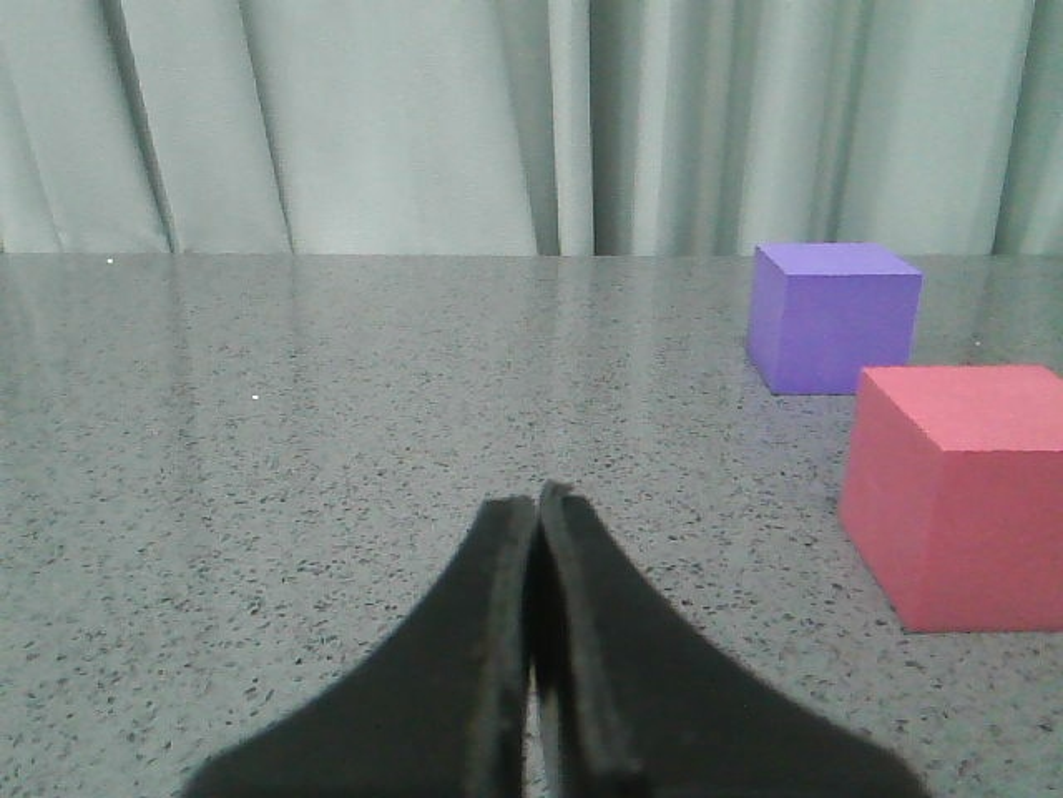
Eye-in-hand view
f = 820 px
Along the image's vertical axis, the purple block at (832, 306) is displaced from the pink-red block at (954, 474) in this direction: up.
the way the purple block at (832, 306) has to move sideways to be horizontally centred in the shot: left.
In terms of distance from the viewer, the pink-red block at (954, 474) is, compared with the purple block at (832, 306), closer.
